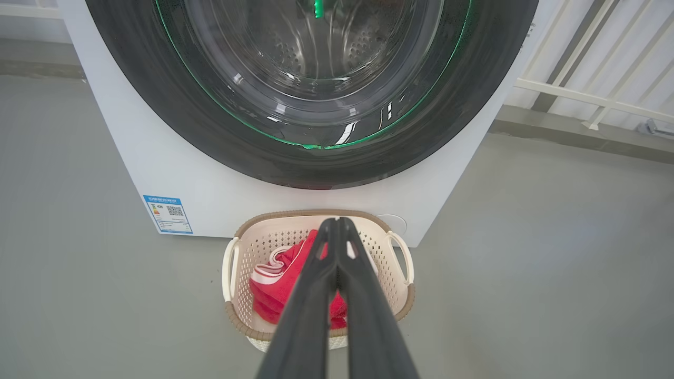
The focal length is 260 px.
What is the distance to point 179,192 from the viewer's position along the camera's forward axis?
1.575 ft

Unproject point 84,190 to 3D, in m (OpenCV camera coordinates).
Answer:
(-0.659, 0.019, 0.652)

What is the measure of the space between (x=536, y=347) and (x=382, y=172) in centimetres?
49.0

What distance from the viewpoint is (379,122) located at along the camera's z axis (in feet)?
1.270

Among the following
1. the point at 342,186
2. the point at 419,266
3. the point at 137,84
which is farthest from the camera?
the point at 419,266

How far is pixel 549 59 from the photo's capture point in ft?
4.051

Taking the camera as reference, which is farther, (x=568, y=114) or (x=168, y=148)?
(x=568, y=114)

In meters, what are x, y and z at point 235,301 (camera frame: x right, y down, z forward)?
(-0.151, 0.179, 0.387)

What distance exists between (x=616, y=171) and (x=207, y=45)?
5.420ft

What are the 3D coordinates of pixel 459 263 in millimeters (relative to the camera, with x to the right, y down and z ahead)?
(308, 202, 639)

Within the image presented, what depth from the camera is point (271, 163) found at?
40.4 cm

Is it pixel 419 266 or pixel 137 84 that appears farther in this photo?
pixel 419 266

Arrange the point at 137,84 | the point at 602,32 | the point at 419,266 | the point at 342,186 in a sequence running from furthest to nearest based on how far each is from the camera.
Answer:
1. the point at 602,32
2. the point at 419,266
3. the point at 342,186
4. the point at 137,84

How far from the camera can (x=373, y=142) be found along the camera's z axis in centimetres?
39.0

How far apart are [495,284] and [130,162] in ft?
2.629

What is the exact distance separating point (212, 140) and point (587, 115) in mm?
1872

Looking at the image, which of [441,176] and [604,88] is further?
[604,88]

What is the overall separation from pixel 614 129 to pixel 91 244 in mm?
2225

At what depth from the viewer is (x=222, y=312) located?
0.479m

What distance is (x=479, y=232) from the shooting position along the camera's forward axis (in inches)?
29.03

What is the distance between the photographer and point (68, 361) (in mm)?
383

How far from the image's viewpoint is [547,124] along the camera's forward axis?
1.277m

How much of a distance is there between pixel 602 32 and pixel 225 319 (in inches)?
71.83
